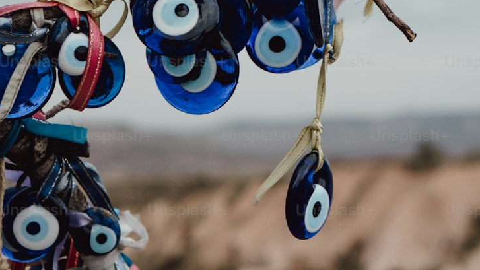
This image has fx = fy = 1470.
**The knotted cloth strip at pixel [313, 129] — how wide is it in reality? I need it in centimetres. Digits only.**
1.1

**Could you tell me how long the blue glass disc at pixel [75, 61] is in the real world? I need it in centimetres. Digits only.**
6.7

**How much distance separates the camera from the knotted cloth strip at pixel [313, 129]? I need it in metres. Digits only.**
1.108

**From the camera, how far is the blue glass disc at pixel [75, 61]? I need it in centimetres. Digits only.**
103.7

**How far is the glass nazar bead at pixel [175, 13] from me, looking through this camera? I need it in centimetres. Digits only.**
103.7

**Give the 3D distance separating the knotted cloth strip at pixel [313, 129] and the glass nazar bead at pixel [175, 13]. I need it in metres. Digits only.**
0.147

